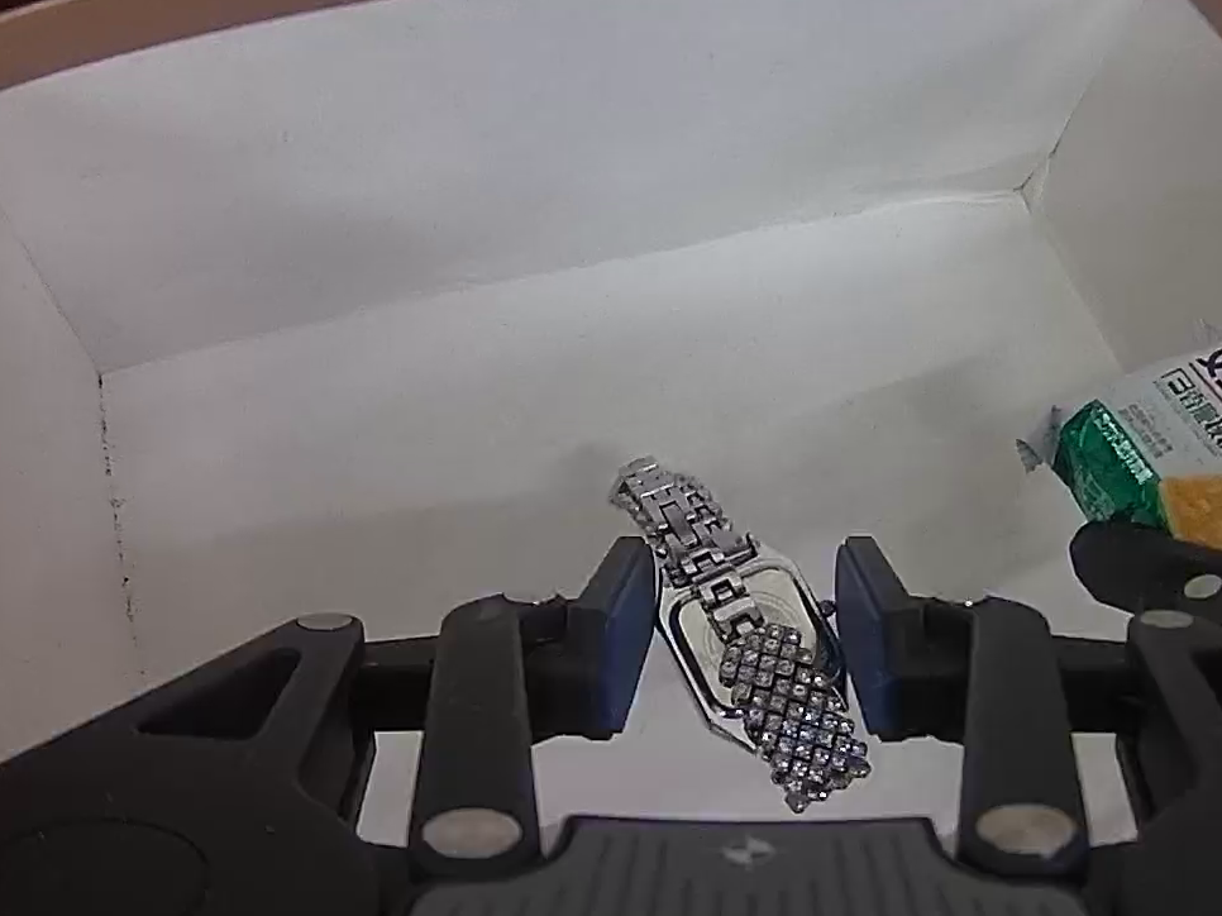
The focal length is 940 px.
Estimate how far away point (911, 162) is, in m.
0.272
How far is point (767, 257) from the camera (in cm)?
27.1
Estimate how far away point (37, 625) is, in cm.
11.9
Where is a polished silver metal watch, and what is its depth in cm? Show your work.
Pixel: (743, 624)
Opposite edges: (676, 657), (809, 589)
Size in the image = √((809 - 676)² + (657 - 589)²) = 149 px
True size ≈ 2.4 cm
Distance = focal length × true size / size in the image = 940 × 2.4 / 149 = 15.1 cm
